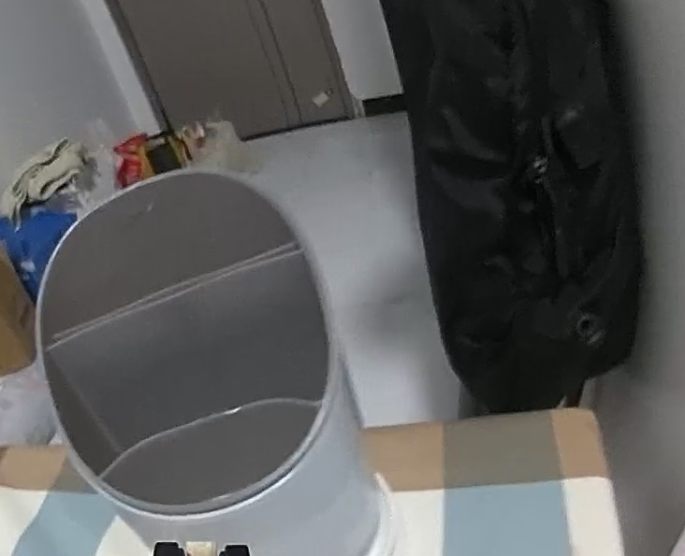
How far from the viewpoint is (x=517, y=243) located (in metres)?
0.391

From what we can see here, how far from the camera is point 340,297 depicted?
4.054ft

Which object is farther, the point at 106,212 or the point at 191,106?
the point at 191,106

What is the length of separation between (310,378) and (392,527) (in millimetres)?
98

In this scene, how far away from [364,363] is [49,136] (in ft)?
4.540

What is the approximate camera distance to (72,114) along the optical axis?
190.2cm

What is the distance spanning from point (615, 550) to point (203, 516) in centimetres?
19.1

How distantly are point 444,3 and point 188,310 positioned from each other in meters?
0.248

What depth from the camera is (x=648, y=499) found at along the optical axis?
0.399m

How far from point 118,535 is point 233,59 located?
2.331m

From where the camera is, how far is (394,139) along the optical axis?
2.070m

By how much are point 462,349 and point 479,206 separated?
149 mm

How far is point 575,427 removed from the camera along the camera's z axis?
296 mm

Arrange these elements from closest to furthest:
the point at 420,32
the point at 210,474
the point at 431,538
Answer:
the point at 210,474 < the point at 431,538 < the point at 420,32

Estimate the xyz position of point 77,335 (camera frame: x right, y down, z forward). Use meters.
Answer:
(-0.101, 0.020, 0.204)

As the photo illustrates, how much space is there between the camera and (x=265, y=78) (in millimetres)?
2366

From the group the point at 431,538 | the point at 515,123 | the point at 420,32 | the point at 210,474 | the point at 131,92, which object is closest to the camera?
the point at 210,474

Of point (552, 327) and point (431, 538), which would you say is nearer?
point (431, 538)

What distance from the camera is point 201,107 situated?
2.444 meters

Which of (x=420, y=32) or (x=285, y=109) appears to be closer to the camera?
(x=420, y=32)

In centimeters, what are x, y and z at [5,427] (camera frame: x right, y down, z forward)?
(-62.3, 26.2, 91.2)

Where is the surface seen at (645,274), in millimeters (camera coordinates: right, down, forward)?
(239, -16, 410)

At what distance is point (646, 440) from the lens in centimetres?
41.6
